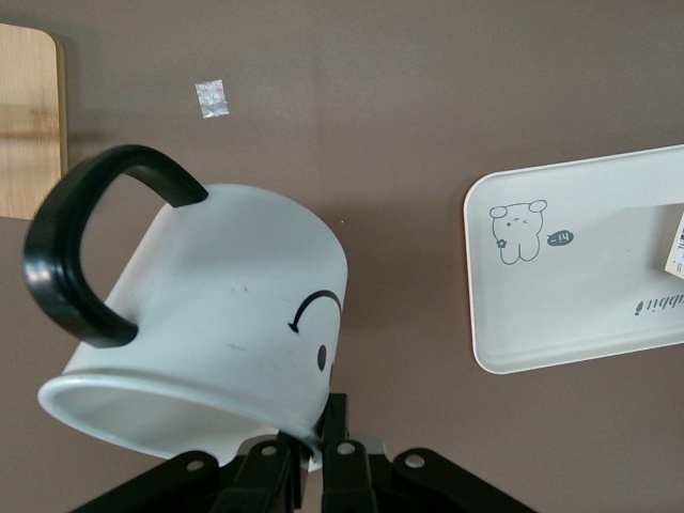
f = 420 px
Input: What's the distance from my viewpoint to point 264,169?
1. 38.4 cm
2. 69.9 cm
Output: 1
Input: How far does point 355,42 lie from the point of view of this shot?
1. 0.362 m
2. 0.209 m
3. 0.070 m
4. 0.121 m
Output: 1
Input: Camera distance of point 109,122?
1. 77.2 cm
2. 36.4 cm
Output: 2
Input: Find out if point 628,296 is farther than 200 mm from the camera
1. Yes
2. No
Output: 1
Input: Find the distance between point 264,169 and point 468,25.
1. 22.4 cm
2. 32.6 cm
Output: 1
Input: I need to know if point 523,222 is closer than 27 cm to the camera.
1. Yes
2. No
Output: 2
